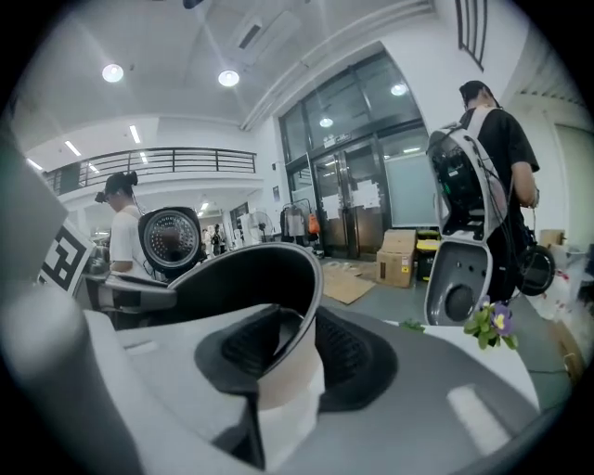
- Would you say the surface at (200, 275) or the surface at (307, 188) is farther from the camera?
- The surface at (307, 188)
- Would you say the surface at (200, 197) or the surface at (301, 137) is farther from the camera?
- The surface at (200, 197)
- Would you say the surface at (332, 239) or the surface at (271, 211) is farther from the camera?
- The surface at (271, 211)
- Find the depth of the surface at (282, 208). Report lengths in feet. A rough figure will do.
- 13ft
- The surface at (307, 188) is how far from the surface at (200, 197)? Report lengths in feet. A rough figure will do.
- 12ft
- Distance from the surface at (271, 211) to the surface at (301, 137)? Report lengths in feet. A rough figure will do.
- 8ft
